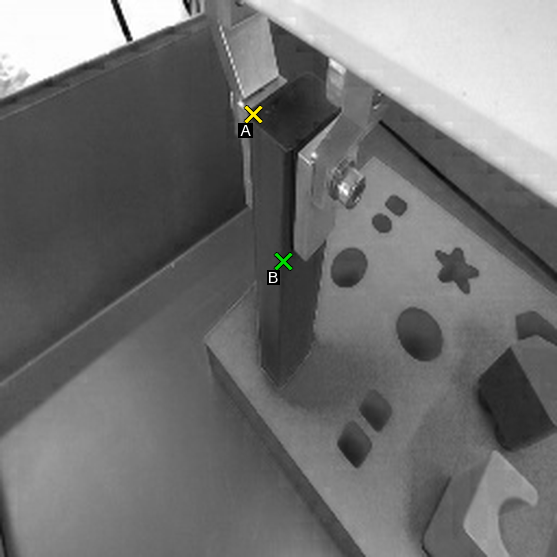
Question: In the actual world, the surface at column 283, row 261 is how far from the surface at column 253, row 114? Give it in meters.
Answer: Just about 0.051 metres.

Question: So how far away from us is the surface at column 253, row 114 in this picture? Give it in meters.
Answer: About 0.120 metres from the camera.

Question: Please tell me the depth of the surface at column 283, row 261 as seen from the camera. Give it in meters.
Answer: Approximately 0.152 metres.

